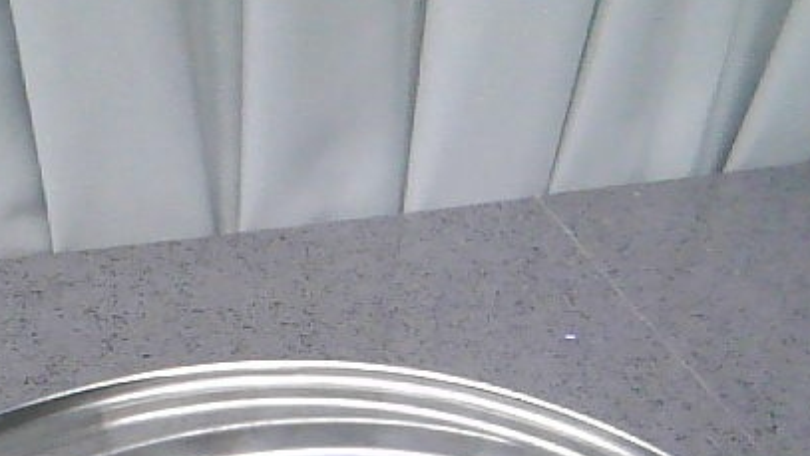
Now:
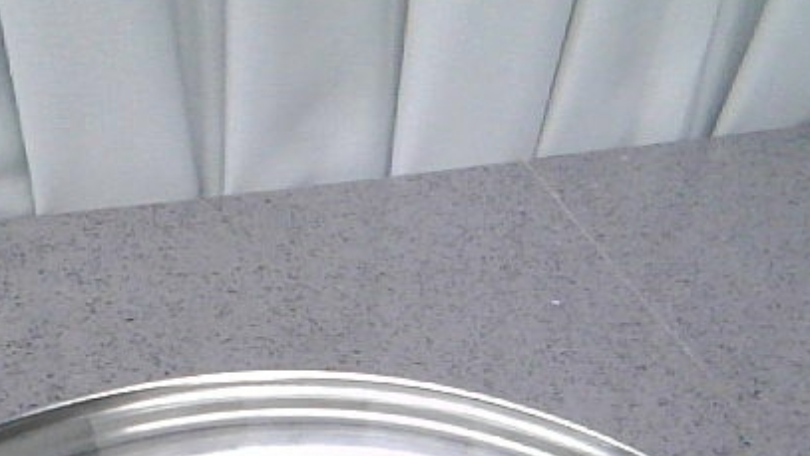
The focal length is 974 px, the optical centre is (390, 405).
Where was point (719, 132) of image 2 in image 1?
[730, 168]
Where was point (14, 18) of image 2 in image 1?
[35, 60]
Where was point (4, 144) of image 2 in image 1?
[22, 183]
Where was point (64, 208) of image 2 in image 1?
[81, 246]
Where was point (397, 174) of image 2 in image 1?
[410, 210]
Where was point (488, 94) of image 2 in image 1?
[501, 131]
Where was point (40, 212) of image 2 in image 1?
[57, 250]
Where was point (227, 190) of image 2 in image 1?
[243, 227]
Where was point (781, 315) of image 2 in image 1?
[796, 350]
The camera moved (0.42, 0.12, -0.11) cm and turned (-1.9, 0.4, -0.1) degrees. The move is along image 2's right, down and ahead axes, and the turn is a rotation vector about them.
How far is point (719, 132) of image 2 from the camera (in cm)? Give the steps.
Same point in image 1: (730, 168)
Lens distortion: small
Corrected for the turn = (730, 168) rotated by (1.9, -0.4, 0.1) degrees = (726, 135)
Shift in x = 726 - 719 = 7 px, too small to triangulate
Depth ≈ 62.3 cm
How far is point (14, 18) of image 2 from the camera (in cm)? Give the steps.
Same point in image 1: (35, 60)
Lens distortion: small
Corrected for the turn = (35, 60) rotated by (1.9, -0.4, 0.1) degrees = (23, 22)
Shift in x = 23 - 14 = 9 px, too small to triangulate
Depth ≈ 41.1 cm
